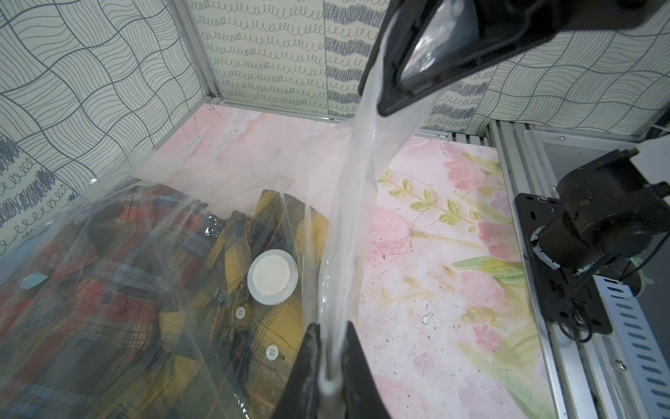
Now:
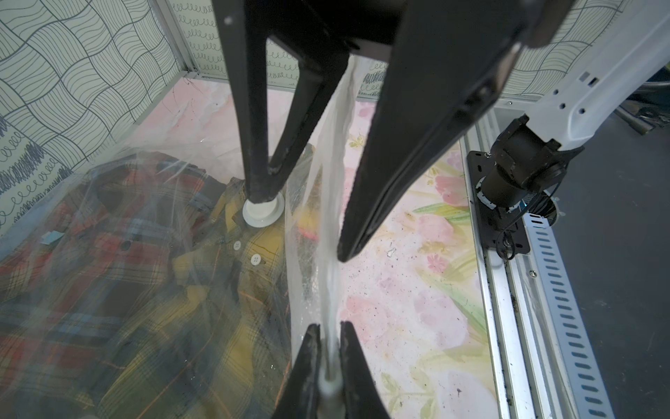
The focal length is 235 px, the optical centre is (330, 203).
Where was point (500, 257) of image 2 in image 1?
[571, 337]
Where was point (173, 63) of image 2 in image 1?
[198, 89]
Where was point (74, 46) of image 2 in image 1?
[98, 72]
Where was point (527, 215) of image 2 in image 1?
[599, 279]
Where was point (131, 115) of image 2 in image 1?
[151, 139]
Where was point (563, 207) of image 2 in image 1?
[649, 273]
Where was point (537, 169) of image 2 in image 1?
moved
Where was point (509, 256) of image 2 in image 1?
[583, 336]
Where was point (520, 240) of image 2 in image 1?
[597, 315]
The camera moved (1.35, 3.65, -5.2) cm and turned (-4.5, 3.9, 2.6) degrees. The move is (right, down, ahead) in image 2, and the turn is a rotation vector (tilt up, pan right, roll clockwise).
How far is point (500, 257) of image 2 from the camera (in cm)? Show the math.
Same point in image 1: (571, 337)
Lens distortion: small, but non-square pixels can throw off triangulation
Depth ≈ 37.2 cm
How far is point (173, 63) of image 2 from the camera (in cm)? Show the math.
Same point in image 1: (198, 89)
Lens distortion: small, but non-square pixels can throw off triangulation
Depth ≈ 62.9 cm
